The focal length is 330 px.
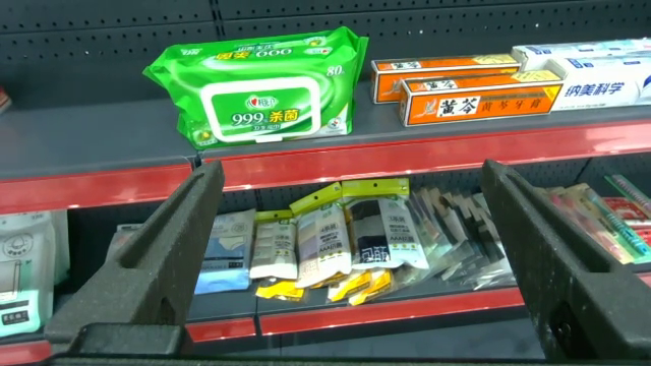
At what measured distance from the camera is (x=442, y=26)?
0.597 metres

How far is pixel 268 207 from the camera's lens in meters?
0.852

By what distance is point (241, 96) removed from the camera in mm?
321

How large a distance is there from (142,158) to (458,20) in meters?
0.571

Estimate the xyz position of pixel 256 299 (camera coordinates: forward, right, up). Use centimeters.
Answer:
(70.9, -14.5, -24.9)

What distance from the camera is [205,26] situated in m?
0.554

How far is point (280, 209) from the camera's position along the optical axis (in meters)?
0.849

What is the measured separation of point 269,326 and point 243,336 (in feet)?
0.186

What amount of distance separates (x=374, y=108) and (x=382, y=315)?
52.1 cm

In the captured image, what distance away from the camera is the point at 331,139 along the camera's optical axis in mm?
384

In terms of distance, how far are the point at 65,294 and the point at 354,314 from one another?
0.631 meters

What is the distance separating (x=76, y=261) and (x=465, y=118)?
2.884 feet

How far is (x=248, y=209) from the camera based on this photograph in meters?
0.834

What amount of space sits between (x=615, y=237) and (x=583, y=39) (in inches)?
19.11

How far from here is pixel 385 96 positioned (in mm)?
434

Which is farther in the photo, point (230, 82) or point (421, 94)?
point (421, 94)

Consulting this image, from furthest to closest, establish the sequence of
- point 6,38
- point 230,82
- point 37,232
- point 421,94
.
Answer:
point 37,232, point 6,38, point 421,94, point 230,82

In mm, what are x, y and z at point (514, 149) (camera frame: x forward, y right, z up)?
(417, 243, 44)

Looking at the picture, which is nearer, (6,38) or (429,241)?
(6,38)

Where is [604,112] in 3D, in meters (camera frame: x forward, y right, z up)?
(0.415, 0.360, 0.093)

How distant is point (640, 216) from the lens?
0.812 meters

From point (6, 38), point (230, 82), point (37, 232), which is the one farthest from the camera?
point (37, 232)

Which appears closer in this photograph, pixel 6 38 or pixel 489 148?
pixel 489 148
